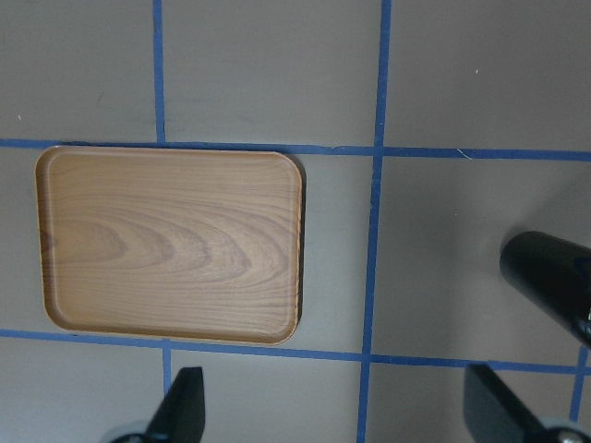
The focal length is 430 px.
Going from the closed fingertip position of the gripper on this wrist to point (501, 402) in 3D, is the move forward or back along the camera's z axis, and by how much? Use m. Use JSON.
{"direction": "back", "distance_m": 0.040}

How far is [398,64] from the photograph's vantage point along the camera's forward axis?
0.444m

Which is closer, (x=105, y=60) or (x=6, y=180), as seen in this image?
(x=105, y=60)

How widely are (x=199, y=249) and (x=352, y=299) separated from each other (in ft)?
0.610

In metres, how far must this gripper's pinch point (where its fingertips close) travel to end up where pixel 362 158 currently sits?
0.333

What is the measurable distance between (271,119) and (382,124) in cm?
11.9

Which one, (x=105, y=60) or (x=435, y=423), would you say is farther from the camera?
(x=435, y=423)

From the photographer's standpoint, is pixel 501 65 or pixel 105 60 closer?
pixel 501 65

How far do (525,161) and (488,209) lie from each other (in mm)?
62

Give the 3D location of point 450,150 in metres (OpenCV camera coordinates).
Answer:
(0.160, -0.074, 0.454)

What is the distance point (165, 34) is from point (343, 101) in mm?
204

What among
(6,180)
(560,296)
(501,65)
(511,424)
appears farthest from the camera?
(6,180)

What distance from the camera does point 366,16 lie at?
1.440 ft

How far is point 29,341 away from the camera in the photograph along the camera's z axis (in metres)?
0.536

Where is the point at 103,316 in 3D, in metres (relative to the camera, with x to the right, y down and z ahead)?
(-0.239, 0.117, 0.521)

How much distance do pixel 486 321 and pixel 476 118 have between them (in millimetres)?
225

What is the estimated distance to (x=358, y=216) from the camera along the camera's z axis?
0.474 m

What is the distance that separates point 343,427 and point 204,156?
0.363 meters

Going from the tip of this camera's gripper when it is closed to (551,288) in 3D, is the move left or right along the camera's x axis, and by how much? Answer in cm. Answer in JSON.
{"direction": "right", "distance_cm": 19.0}

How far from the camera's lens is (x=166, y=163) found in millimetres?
482

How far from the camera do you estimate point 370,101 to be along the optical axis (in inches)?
17.82

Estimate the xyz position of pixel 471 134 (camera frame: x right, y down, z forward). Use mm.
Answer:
(181, -91, 449)

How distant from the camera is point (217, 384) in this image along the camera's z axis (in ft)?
1.715

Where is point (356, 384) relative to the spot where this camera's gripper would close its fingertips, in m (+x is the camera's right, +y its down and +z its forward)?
(0.056, 0.136, 0.347)

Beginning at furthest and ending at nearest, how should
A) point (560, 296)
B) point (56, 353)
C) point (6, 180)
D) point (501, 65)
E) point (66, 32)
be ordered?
point (56, 353) → point (6, 180) → point (66, 32) → point (501, 65) → point (560, 296)

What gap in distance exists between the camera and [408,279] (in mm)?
481

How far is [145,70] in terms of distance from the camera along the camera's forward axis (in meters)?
0.468
